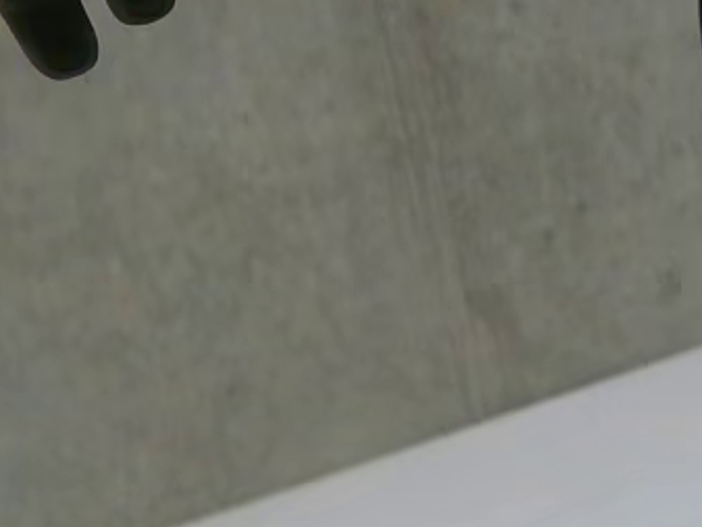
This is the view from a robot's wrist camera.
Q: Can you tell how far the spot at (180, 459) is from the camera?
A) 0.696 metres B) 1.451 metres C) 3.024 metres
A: A) 0.696 metres
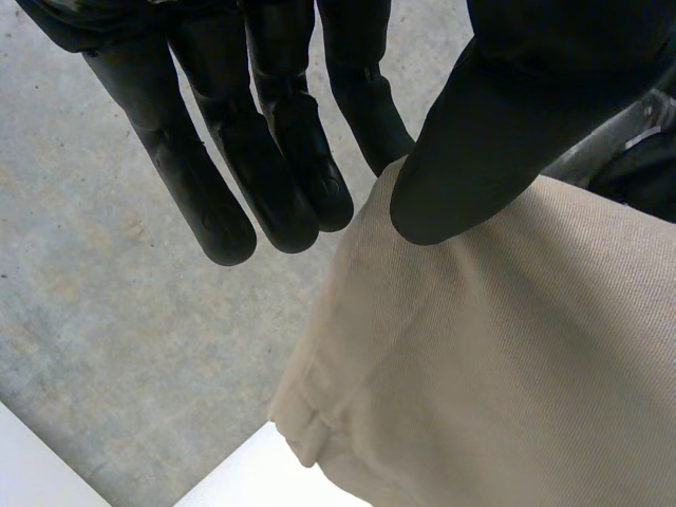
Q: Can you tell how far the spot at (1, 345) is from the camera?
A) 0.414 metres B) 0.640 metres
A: B) 0.640 metres
